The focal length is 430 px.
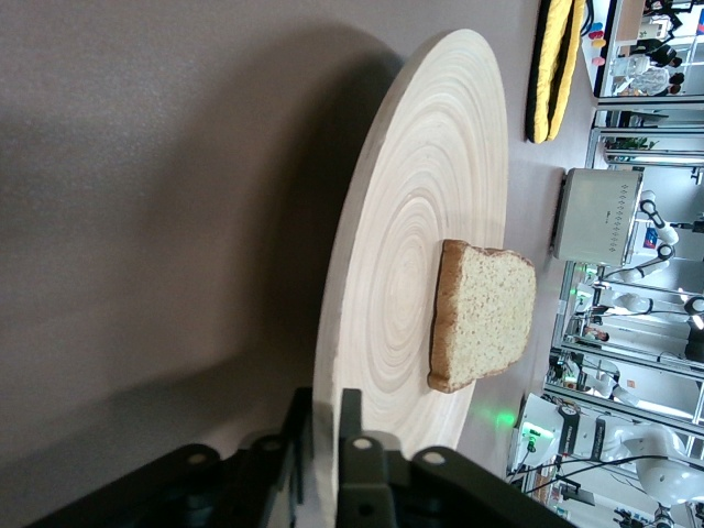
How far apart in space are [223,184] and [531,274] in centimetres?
32.5

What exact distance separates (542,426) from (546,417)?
1.07 inches

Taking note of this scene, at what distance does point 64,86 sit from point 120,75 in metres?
0.02

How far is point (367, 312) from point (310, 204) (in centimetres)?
6.5

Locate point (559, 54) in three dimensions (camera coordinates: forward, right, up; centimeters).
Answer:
(64.1, 30.9, 32.5)

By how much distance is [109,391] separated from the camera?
0.14 meters

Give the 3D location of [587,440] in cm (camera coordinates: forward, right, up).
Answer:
(112.3, 61.8, -45.6)

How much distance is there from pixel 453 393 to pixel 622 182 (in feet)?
3.17

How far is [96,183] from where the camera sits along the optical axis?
0.12m

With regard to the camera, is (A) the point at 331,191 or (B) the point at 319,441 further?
(A) the point at 331,191

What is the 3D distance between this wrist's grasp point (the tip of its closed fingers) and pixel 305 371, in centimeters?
6.7

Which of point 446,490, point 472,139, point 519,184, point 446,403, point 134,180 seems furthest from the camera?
point 519,184

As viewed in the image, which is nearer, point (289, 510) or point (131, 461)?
point (289, 510)

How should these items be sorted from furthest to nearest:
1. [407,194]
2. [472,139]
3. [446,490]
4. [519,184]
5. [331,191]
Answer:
1. [519,184]
2. [472,139]
3. [407,194]
4. [331,191]
5. [446,490]

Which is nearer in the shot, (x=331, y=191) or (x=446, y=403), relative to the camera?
(x=331, y=191)

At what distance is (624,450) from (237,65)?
1.32 m

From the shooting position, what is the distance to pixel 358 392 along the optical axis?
0.16 metres

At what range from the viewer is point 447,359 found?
0.32m

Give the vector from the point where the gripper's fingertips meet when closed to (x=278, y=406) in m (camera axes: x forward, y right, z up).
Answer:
(0.049, -0.028, -0.007)

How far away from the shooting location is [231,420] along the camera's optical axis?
185 millimetres

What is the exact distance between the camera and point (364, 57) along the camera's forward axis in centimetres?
22.8

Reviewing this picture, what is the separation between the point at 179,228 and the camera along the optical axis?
0.15m

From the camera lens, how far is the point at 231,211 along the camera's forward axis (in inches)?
6.56

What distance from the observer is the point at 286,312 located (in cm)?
20.7

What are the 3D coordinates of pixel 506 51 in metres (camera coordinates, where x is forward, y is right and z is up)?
(0.465, 0.166, 0.239)

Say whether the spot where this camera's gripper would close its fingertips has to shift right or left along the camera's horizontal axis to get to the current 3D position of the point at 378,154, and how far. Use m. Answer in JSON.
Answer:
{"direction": "right", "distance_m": 0.019}

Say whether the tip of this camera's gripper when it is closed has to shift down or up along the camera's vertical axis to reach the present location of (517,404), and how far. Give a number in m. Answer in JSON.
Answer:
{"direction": "down", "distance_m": 0.294}
